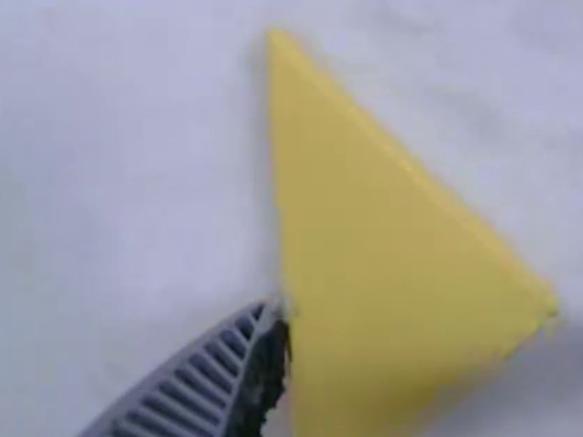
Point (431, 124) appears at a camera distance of 111 mm.
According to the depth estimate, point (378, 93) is 110 mm from the camera.
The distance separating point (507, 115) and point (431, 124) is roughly 13 mm.
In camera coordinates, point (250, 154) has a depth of 119 mm.
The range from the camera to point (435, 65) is 107 mm.
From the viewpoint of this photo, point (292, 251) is 118 mm away.
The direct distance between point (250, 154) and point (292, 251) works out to 20 mm.
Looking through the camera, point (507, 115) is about 108 mm away.
